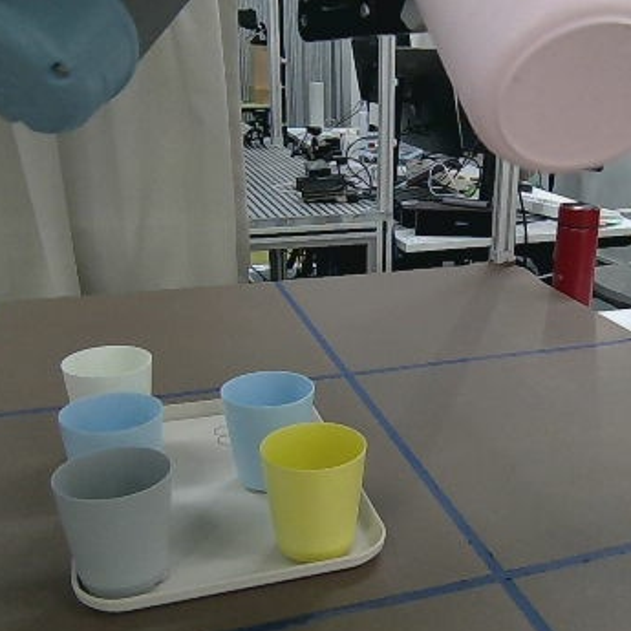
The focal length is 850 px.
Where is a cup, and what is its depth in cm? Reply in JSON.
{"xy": [311, 459], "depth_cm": 63.7}
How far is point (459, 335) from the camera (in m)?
1.10
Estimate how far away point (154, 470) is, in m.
0.59
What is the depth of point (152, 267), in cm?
180.6
